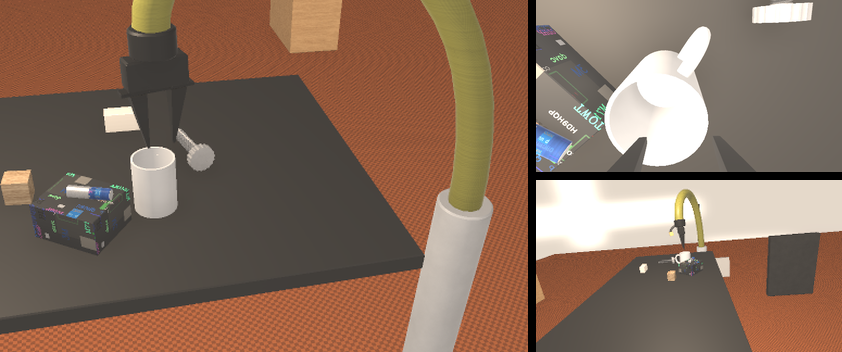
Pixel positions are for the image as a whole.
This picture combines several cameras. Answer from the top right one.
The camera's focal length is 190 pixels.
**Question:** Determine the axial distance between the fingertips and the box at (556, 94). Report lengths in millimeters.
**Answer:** Roughly 49 mm.

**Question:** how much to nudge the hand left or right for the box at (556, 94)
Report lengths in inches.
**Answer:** 3.9 in left.

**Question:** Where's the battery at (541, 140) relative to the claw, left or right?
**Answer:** Left.

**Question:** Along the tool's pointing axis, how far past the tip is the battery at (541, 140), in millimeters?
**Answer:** Roughly 36 mm.

